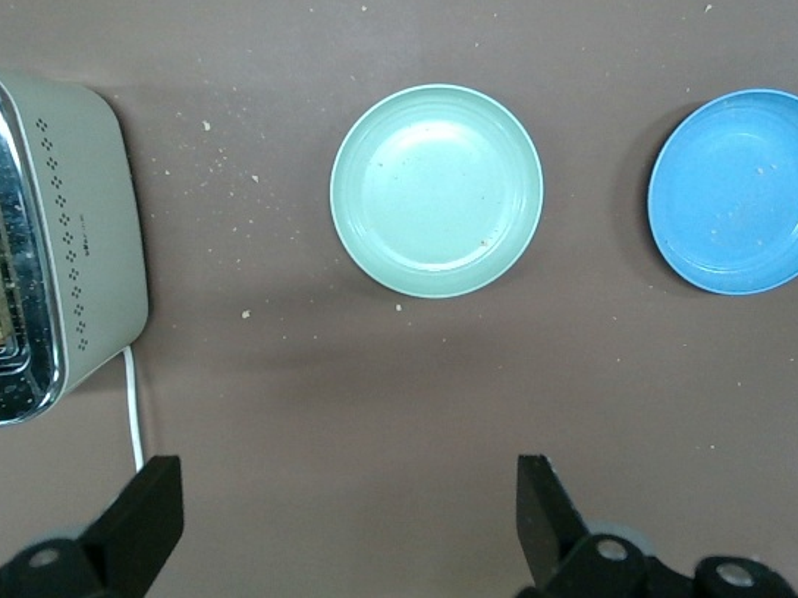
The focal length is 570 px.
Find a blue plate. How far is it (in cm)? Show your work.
Location: (750, 183)
Endpoints: (748, 90), (748, 293)
Apparent size = 293 − 90 = 203 px
Real size ≈ 19.9 cm
Distance from the camera = focal length × real size / apparent size = 570 × 19.9 / 203 = 55.9 cm
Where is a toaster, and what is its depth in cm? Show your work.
Location: (35, 142)
Endpoints: (30, 76), (30, 418)
Apparent size = 418 − 76 = 342 px
Real size ≈ 24.0 cm
Distance from the camera = focal length × real size / apparent size = 570 × 24.0 / 342 = 40.0 cm
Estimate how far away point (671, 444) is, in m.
0.611
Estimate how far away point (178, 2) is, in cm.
51.4
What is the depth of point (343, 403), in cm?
58.7
